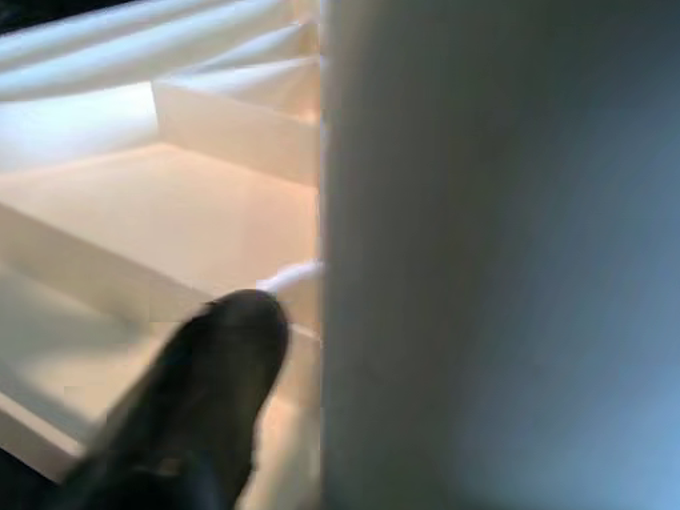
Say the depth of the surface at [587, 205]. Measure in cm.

around 6.2 centimeters

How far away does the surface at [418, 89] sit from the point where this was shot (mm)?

around 61 millimeters

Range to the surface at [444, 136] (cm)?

around 6.1 centimeters

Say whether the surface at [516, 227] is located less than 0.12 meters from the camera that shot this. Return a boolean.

true

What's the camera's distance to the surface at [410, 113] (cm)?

around 6.3 centimeters

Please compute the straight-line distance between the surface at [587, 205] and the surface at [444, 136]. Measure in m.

around 0.019 meters

